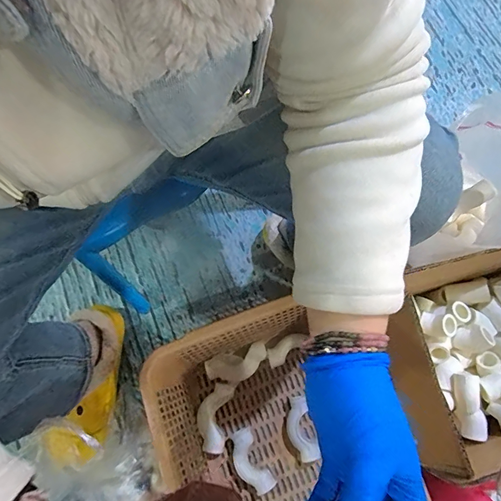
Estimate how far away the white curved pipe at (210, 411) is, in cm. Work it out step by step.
Opposite edges: (220, 382), (206, 453)
Actual size ~ 12.4 cm
Size in pixels = sqrt((220 - 206)**2 + (453 - 382)**2) = 72 px
Focal length ~ 400 px
Distance from the camera = focal length * actual size / size in pixels = 400 * 12.4 / 72 = 68.9 cm
